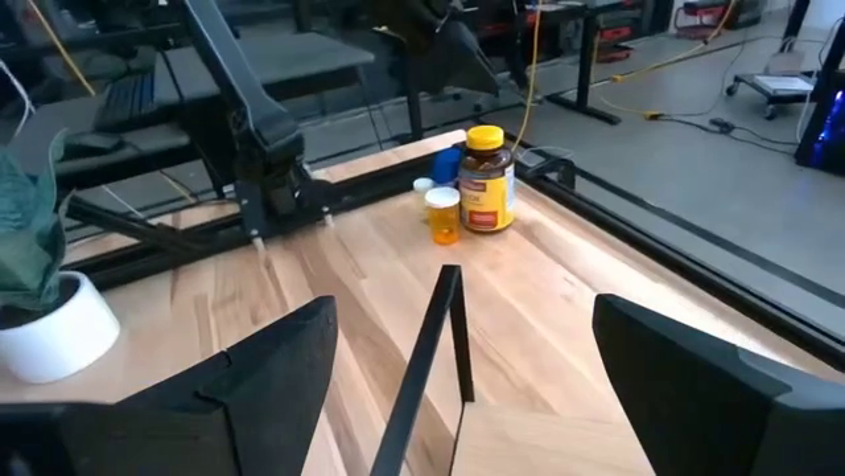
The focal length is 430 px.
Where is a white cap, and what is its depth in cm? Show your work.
Location: (441, 197)
Endpoints: (425, 197), (460, 197)
Apparent size = 460 - 425 = 35 px
Real size: about 4.5 cm
Distance from the camera = focal length * real size / apparent size = 430 * 4.5 / 35 = 55.3 cm
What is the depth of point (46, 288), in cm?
43.7
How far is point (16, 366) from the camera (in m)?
0.433
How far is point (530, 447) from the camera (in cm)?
29.2
